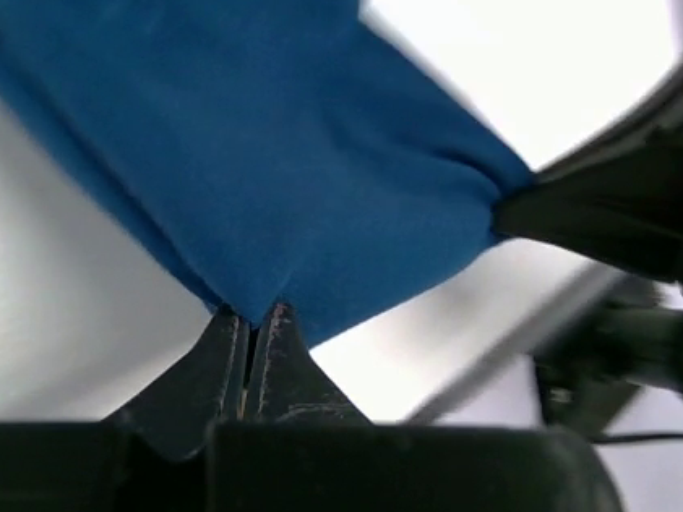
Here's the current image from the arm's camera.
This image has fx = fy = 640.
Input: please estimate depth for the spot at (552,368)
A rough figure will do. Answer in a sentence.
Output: It's roughly 19 inches from the lens.
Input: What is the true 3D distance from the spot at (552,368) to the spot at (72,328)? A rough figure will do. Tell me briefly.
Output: Estimated: 14 inches.
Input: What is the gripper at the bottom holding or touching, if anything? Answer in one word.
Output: Cloth
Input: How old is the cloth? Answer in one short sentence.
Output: I can't tell its age from the photo.
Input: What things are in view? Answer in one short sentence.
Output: A blue cloth, a white surface, dark gripper jaws at the bottom, and another dark gripper-like device on the right.
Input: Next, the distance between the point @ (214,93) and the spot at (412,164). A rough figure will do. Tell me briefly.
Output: approx 4 inches
